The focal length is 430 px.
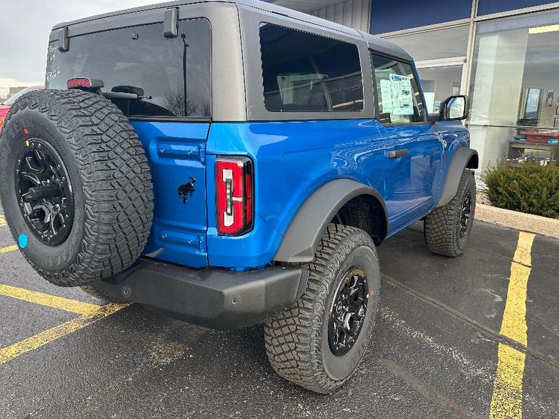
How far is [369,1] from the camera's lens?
938 centimetres

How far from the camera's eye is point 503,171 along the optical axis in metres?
6.30

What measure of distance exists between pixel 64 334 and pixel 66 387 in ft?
1.94

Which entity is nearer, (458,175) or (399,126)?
(399,126)

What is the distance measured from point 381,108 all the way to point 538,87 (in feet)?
19.6

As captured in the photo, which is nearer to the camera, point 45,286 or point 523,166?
point 45,286

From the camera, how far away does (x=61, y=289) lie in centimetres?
345

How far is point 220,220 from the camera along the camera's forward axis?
73.0 inches

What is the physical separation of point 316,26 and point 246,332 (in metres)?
1.94

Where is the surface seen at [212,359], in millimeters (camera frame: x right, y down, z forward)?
(-396, 888, 2565)

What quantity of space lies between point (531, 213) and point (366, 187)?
4.47 meters

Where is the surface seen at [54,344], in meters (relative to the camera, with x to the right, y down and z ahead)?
(-1.39, 0.84, 2.66)

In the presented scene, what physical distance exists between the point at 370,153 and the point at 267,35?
99 centimetres

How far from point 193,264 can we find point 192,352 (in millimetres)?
922

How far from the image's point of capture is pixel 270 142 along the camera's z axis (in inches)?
74.9

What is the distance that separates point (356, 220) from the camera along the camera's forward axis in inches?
111

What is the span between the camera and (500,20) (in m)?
7.17

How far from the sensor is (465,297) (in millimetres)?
3547

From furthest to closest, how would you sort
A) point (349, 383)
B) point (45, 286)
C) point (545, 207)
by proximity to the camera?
1. point (545, 207)
2. point (45, 286)
3. point (349, 383)

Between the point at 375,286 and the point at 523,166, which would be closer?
the point at 375,286

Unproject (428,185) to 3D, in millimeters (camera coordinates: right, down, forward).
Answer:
(1216, -194, 3572)

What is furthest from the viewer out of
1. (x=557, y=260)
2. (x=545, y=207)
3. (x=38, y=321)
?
(x=545, y=207)

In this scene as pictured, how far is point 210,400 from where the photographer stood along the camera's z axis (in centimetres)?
222
